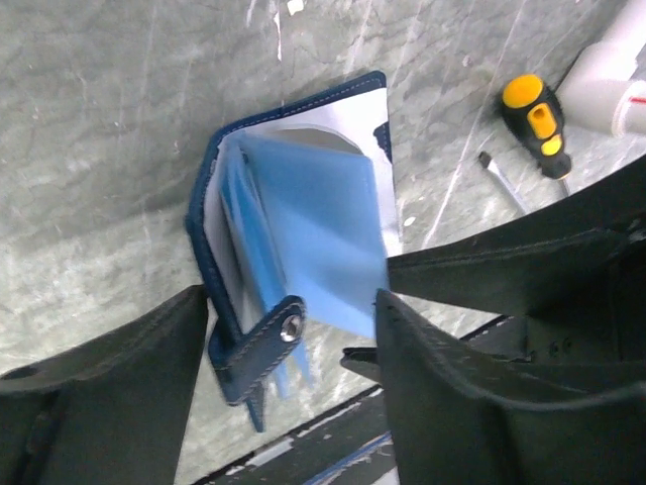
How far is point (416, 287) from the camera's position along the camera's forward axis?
183 mm

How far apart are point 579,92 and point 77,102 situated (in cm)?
28.4

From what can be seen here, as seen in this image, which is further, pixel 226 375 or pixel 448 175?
pixel 448 175

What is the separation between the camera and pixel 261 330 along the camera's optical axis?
0.432 ft

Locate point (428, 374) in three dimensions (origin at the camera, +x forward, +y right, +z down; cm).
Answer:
(8.0, 1.9, 2.4)

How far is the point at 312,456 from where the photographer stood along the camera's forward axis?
323mm

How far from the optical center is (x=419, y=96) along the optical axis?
0.764ft

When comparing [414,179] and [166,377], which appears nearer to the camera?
[166,377]

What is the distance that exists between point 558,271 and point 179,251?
5.96 inches

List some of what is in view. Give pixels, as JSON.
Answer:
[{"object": "holder", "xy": [311, 217]}]

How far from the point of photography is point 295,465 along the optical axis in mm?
316

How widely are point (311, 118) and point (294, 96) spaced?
0.012 metres

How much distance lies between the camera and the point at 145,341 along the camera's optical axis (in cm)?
9.3

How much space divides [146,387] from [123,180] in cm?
10.5

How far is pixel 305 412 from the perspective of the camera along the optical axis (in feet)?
0.973

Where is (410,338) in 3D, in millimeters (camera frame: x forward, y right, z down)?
(98, 19, 22)

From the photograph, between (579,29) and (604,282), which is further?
(579,29)

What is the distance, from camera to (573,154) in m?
0.349
